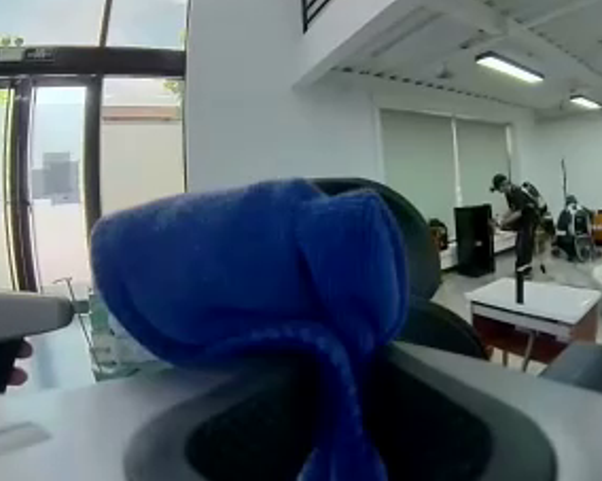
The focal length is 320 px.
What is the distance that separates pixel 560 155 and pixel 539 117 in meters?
0.84

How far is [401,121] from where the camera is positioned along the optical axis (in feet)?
13.15

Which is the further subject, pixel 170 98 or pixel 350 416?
pixel 170 98

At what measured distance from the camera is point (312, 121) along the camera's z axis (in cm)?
347.2

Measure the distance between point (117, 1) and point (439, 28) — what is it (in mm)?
3462

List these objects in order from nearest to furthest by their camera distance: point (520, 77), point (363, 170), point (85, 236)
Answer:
point (520, 77) → point (85, 236) → point (363, 170)

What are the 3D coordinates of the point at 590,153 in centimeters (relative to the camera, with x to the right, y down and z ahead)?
(494.7, -134.2, 402.9)

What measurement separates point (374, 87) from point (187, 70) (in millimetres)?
2251

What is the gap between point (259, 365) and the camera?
3.66 inches

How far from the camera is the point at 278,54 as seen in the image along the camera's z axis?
3.22m

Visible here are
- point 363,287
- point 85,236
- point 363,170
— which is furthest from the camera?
point 363,170

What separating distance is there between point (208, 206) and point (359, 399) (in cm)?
7.8

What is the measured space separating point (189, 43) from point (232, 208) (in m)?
3.67

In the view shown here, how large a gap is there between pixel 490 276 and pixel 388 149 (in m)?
2.17

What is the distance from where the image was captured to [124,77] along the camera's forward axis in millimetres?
2995

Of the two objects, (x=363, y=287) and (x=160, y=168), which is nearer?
(x=363, y=287)

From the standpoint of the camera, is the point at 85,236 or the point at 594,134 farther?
the point at 594,134

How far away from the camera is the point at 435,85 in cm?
394.5

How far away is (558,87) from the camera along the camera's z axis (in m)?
3.39

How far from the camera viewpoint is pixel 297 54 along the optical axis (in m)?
3.21

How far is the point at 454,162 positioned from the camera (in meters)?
4.44

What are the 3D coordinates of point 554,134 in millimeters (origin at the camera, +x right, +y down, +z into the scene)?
(4612, -1825, 4529)

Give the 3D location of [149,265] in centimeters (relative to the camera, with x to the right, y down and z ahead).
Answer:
(-4.8, 0.9, 10.1)
